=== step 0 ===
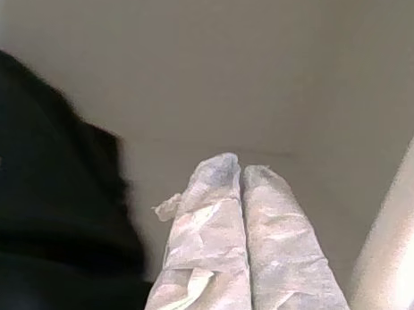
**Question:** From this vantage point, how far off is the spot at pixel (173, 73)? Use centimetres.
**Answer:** It's roughly 65.2 cm from the lens.

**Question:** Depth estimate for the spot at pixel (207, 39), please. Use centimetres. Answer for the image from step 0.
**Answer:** It's 63.7 cm away.

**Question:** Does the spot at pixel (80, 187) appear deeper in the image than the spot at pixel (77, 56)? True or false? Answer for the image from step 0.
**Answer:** false

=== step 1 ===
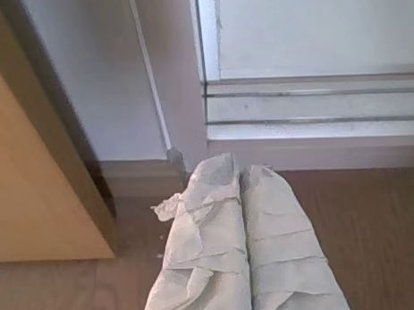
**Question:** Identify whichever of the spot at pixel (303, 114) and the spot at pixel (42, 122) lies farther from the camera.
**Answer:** The spot at pixel (303, 114) is further.

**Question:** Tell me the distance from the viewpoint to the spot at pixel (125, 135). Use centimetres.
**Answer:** The camera is 68.5 cm from the spot at pixel (125, 135).

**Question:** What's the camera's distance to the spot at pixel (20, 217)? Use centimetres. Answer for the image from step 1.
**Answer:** It's 59.8 cm away.

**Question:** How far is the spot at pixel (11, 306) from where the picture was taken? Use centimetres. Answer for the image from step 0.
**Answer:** Around 30.8 cm.

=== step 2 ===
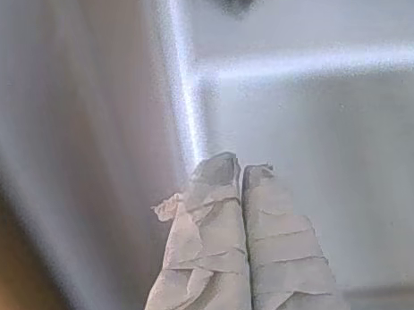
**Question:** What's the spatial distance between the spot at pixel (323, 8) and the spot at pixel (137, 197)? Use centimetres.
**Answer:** Roughly 27.3 cm in a straight line.

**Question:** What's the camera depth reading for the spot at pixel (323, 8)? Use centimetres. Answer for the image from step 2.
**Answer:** Around 60.7 cm.

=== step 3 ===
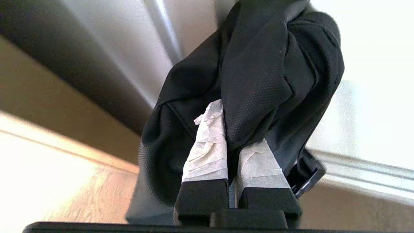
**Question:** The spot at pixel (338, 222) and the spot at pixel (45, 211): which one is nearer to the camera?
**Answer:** Should be the spot at pixel (338, 222).

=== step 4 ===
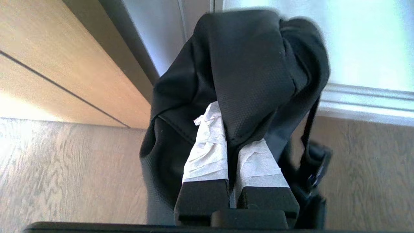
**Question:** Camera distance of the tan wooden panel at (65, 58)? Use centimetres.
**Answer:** I'd say 29.7 cm.

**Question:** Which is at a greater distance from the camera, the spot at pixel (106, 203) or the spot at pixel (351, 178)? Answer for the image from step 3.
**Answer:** The farther one is the spot at pixel (106, 203).

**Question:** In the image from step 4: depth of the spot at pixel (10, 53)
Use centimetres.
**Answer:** Close to 29.5 cm.

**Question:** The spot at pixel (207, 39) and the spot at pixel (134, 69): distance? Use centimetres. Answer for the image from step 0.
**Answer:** ~8.5 cm

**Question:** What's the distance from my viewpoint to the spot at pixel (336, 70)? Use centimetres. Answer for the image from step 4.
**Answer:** Maybe 75.8 cm.

